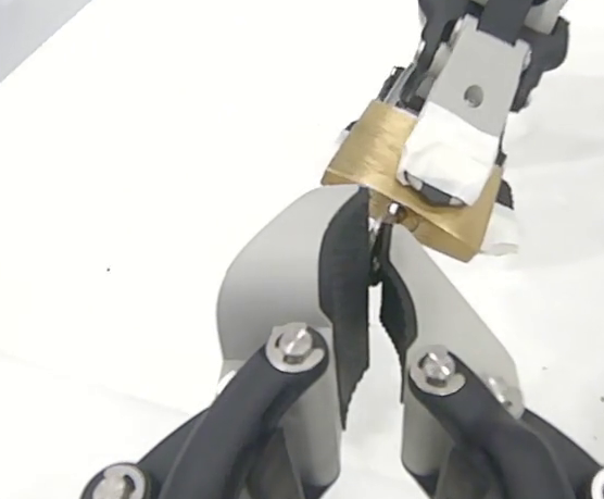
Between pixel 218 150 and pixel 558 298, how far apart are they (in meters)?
0.28

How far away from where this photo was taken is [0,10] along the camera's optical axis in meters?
1.80

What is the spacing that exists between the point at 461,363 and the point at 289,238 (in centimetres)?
4.2

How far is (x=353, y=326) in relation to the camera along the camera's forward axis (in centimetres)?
11.2

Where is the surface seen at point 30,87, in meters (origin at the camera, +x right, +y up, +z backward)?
(-0.239, 0.144, -0.486)

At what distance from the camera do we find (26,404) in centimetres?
30.8

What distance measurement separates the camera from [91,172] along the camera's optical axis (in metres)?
0.42

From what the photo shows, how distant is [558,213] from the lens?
1.162 ft

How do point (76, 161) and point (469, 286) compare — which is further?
point (76, 161)

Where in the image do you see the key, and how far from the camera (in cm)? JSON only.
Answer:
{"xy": [395, 211], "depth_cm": 13.1}

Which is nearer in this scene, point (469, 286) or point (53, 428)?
point (53, 428)

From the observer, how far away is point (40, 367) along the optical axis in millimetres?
321

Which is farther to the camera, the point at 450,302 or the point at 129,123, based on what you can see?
the point at 129,123

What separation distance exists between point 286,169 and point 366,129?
0.27 meters

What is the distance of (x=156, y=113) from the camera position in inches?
17.84

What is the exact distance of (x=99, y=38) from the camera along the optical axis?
1.723 ft

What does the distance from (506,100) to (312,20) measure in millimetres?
442

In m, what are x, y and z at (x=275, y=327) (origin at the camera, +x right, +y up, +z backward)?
(-0.004, -0.013, -0.092)
